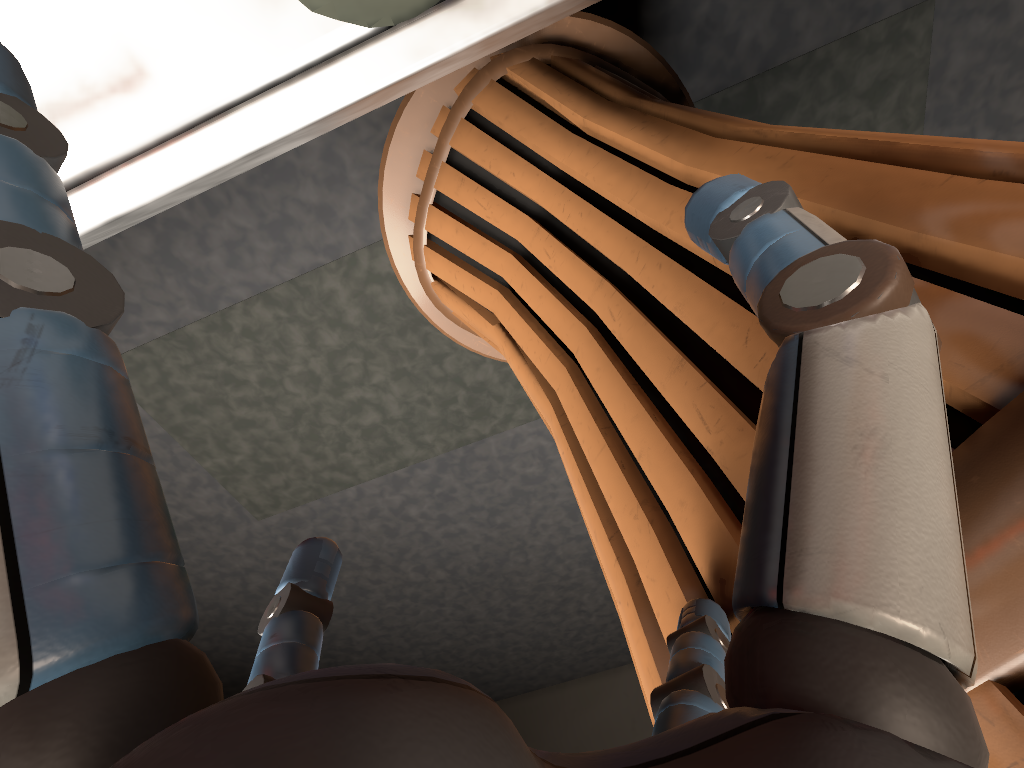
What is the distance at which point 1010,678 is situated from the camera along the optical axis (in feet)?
0.42

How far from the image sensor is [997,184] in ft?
0.58

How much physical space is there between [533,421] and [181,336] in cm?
97.5

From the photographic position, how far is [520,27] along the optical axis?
0.22 m

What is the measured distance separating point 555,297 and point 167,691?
0.48 m

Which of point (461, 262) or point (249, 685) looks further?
point (461, 262)

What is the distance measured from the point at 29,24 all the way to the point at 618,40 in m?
0.71

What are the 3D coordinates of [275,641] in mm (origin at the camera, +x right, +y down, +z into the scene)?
(-83, 90, 155)

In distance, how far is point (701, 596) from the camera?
23.9 centimetres

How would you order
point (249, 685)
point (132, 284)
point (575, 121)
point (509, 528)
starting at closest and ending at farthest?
point (249, 685) → point (575, 121) → point (132, 284) → point (509, 528)

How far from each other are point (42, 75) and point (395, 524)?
4.921 ft

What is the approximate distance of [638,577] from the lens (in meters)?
0.30

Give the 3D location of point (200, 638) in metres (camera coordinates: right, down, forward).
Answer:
(-1.260, 1.029, 1.792)

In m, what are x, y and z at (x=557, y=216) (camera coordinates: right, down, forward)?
(0.054, -0.198, 0.524)

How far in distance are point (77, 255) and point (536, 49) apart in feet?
2.41

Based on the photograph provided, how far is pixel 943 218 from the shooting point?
186 millimetres

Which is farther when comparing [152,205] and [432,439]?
[432,439]

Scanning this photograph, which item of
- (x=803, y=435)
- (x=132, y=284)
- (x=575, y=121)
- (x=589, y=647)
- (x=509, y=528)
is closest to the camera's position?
(x=803, y=435)

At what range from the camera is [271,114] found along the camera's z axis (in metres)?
0.21

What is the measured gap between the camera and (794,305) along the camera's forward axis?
7.7cm

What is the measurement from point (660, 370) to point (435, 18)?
0.787ft

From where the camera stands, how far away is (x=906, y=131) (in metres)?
1.02
